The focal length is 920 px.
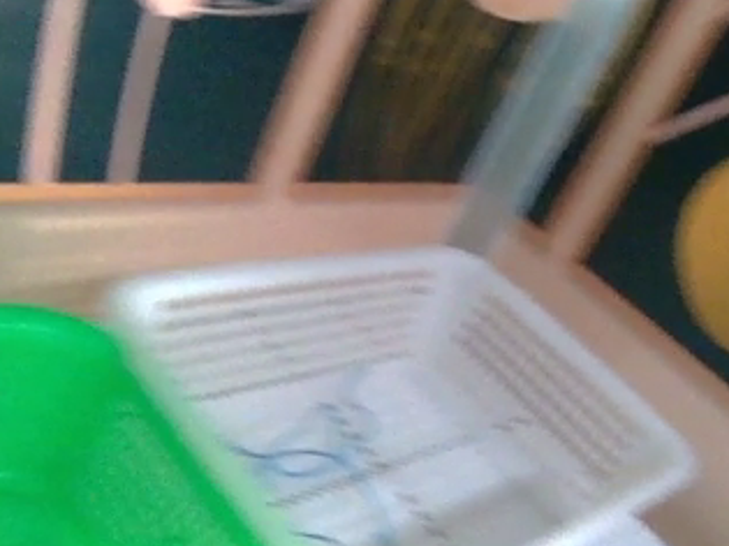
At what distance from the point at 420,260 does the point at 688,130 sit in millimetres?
254

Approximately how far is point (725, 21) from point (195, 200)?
0.439m

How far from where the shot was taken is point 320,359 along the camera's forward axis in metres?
0.687

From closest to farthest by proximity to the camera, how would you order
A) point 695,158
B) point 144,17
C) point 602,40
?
1. point 144,17
2. point 695,158
3. point 602,40

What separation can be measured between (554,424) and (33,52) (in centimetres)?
44.1

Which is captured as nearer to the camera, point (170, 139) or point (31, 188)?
point (31, 188)

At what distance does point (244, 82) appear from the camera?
621mm

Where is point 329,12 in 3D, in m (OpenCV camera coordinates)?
(-0.022, -0.177, 0.628)

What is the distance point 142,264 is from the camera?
25.85 inches

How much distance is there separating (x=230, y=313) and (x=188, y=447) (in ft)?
0.514

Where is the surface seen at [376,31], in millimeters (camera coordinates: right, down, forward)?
(9, -175, 667)

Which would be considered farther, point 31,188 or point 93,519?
point 31,188

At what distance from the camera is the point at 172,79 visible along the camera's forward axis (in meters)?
0.584

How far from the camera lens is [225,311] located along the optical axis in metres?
0.594

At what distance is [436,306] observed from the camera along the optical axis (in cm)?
74.6

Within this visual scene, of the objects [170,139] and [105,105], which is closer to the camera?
[105,105]

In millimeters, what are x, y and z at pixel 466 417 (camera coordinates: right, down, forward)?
(82, 116, 728)

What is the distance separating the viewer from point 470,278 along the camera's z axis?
739mm

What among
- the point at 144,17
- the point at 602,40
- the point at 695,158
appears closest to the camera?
the point at 144,17

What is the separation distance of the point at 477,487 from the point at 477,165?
318 mm

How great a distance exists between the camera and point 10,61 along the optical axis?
20.15 inches

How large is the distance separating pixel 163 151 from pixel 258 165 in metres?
0.083

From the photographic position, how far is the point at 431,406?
726 mm
